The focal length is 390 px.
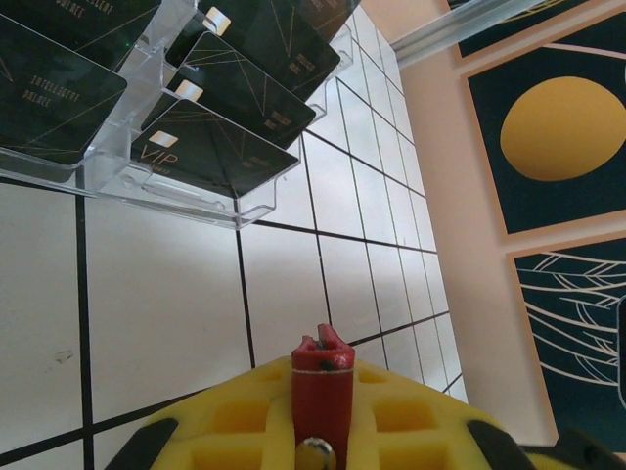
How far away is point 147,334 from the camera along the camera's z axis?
183 millimetres

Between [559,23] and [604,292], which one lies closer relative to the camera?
[604,292]

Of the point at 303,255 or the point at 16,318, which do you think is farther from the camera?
the point at 303,255

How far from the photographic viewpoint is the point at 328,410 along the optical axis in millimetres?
61

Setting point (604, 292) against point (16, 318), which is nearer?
point (16, 318)

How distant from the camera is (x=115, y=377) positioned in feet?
0.545

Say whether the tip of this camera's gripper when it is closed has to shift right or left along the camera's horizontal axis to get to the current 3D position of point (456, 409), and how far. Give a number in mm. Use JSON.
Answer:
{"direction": "right", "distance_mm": 24}

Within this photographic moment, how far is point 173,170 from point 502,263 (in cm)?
60.8

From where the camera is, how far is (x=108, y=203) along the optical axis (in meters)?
0.181

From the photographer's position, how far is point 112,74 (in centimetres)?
14.0

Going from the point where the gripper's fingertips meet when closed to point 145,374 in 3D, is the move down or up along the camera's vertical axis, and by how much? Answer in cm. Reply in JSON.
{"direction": "down", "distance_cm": 2.9}

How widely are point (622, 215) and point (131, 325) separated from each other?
27.34 inches

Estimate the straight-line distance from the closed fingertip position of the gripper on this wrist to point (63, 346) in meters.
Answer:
0.116

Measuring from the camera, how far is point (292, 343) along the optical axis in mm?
274

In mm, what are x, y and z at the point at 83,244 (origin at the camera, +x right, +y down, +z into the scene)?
(-99, 3, 167)

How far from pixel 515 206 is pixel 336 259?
44.9 cm

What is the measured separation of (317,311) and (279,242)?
6.7cm

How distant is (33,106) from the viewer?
134 millimetres

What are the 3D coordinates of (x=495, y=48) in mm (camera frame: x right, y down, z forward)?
(339, -347, 705)

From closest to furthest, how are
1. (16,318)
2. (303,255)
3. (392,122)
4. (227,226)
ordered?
(16,318), (227,226), (303,255), (392,122)

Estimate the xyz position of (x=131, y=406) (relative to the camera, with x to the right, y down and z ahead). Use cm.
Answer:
(-7.9, 7.5, 16.9)

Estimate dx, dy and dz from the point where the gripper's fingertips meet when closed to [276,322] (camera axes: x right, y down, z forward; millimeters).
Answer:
(-25, 24, 171)

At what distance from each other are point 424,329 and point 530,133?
1.311ft

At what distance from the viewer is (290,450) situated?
0.060m

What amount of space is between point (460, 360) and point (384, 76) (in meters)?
0.502

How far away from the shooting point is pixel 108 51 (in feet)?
0.468

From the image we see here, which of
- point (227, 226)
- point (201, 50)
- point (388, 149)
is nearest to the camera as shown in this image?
point (201, 50)
